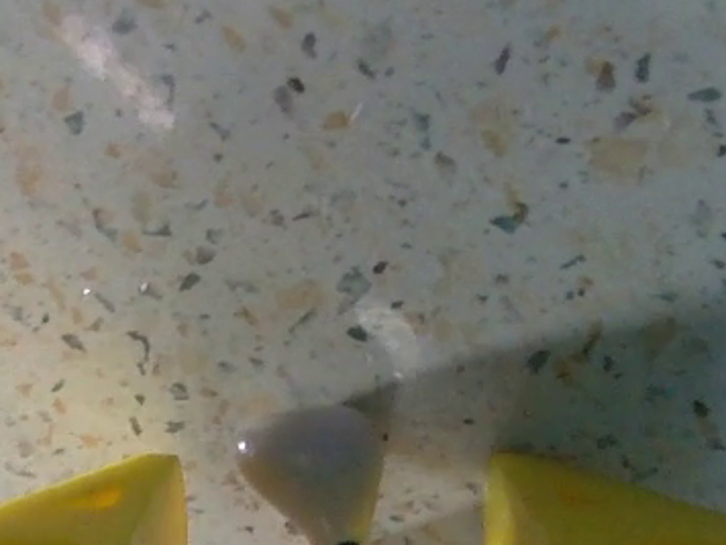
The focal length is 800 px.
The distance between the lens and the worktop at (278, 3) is 7 cm.
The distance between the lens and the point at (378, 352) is 9 cm.
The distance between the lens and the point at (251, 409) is 10 cm.
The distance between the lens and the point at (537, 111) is 7 cm.
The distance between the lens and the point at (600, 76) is 7 cm.
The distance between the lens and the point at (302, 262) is 8 cm.
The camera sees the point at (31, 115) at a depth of 8 cm.
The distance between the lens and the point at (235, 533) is 11 cm.
